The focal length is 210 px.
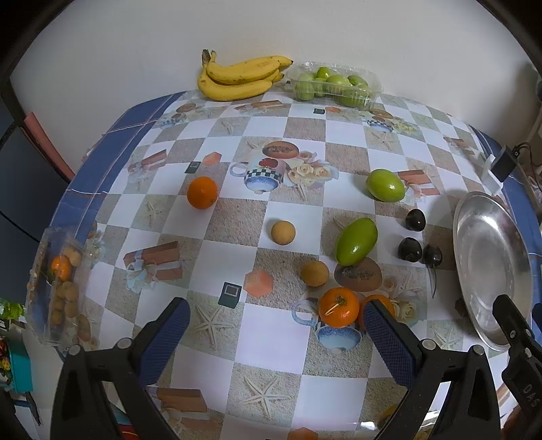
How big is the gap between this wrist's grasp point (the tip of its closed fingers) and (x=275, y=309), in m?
0.07

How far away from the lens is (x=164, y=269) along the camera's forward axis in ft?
0.72

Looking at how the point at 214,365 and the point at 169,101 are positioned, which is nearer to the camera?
the point at 214,365

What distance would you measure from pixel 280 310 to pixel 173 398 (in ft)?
0.52

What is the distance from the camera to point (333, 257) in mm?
212

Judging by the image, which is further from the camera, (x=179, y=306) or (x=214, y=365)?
(x=214, y=365)

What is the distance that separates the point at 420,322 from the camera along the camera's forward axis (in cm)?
17.0

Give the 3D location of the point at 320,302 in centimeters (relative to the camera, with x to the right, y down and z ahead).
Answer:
(4.0, 5.7, 17.4)

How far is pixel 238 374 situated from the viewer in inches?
6.59

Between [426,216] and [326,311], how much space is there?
0.627 feet

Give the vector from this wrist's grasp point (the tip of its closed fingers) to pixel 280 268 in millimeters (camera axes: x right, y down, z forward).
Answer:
(6, -4, 81)

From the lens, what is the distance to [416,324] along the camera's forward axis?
16.9cm

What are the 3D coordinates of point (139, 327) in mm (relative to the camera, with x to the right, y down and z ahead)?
(-160, 105, 191)

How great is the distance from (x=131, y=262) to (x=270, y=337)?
201 millimetres

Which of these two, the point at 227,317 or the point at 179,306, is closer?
the point at 179,306

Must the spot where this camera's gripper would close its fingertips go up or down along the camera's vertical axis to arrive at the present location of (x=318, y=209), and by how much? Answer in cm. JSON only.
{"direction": "up", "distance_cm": 6.9}

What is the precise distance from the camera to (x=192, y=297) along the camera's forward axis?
0.20 m

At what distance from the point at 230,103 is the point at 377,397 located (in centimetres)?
54.1

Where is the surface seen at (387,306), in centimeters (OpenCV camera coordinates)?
(10.1, 6.1, 16.0)

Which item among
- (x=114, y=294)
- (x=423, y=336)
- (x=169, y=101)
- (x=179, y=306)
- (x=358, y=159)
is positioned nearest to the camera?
(x=179, y=306)

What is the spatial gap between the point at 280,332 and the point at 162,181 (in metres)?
0.27

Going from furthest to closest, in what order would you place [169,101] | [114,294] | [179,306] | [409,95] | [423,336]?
[169,101] > [409,95] > [114,294] > [423,336] > [179,306]

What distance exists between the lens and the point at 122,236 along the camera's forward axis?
0.814 feet

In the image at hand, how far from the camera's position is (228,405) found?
15.3 centimetres

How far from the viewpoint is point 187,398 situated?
6.09 inches

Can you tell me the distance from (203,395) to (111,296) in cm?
17.6

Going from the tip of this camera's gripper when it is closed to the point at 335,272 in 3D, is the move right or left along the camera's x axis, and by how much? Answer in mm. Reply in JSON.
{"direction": "right", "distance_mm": 63}
